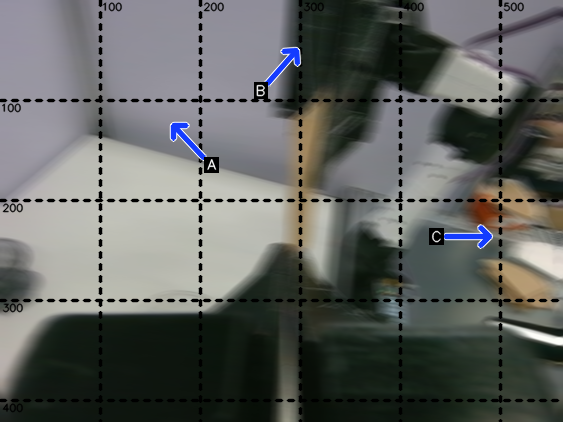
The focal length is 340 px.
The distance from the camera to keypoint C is 36.2in.
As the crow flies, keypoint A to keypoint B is 30.7in.
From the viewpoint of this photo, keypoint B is 9.5in away.
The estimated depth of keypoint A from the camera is 37.1in.
